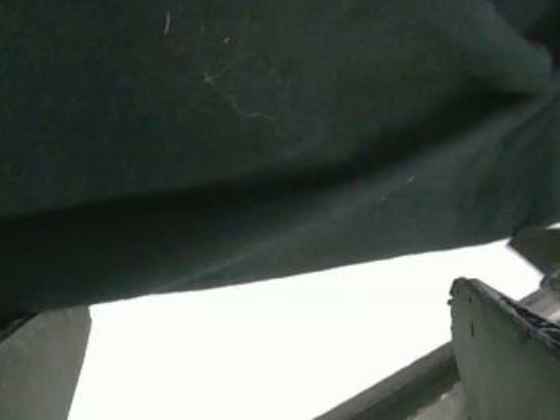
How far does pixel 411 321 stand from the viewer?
320 millimetres

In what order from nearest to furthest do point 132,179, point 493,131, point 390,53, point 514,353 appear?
point 514,353, point 132,179, point 390,53, point 493,131

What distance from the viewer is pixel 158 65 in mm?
129

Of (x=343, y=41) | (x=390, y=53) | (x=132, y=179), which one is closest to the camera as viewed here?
(x=132, y=179)

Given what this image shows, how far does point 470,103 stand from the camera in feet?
0.815

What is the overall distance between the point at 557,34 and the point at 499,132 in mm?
79

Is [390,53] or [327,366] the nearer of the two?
[390,53]

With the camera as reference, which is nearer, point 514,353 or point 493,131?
point 514,353

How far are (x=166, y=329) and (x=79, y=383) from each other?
2.9 centimetres

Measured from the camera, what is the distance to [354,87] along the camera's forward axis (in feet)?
0.610

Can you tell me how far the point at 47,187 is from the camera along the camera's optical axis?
0.393 feet

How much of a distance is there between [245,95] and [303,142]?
0.028m

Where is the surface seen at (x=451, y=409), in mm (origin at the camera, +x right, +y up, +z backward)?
(111, -129, -407)

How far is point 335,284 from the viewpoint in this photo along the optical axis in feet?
0.813

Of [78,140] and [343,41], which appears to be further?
[343,41]

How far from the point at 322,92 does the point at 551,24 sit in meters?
0.183

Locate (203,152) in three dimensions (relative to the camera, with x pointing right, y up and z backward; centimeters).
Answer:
(-1.8, 1.4, -14.6)

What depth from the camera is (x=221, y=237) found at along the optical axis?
0.154m

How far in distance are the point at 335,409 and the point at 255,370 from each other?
0.083 meters

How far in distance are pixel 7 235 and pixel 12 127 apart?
0.020 m

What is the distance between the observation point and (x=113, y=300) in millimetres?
134

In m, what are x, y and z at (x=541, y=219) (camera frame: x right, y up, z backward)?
(0.160, -0.005, -0.385)

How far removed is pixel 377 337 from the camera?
29.5 cm
